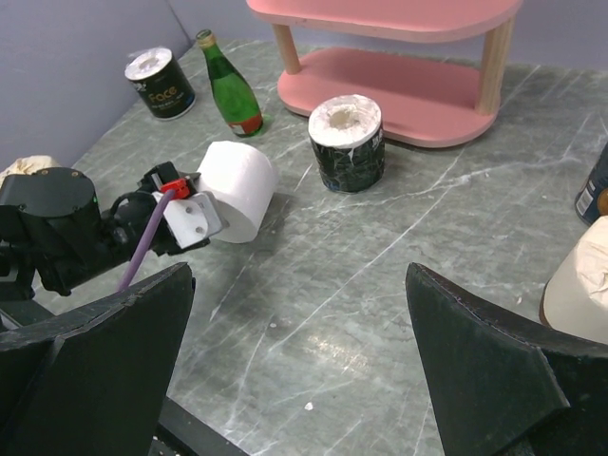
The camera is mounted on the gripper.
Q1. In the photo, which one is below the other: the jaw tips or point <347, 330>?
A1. point <347, 330>

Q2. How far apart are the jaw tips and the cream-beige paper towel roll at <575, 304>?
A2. around 30.4 cm

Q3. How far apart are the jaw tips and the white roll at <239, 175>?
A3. around 37.5 cm

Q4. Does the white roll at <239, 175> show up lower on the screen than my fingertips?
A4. no

